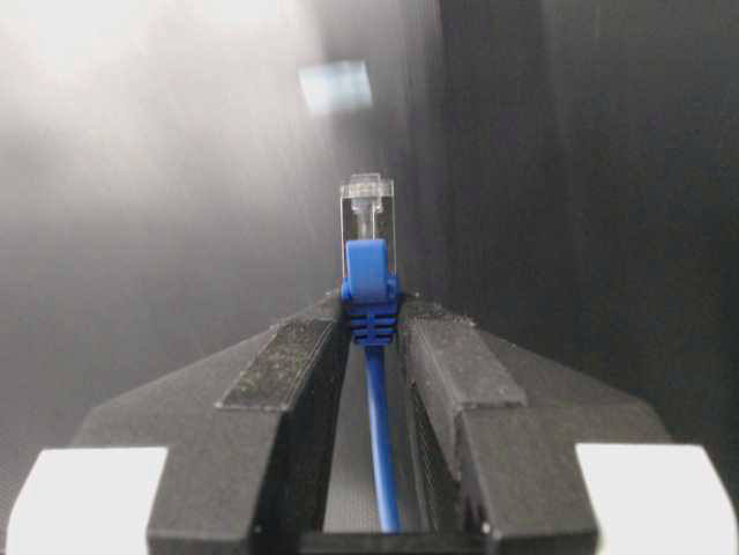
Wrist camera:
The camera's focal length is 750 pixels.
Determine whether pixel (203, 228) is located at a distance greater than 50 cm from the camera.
Nope

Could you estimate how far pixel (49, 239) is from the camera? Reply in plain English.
21.5 cm or so.

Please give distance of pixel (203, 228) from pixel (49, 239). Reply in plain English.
Somewhere around 4.6 cm.

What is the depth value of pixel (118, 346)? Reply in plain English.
I'd estimate 20.9 cm.

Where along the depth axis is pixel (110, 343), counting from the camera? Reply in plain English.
I'd say 20.9 cm.

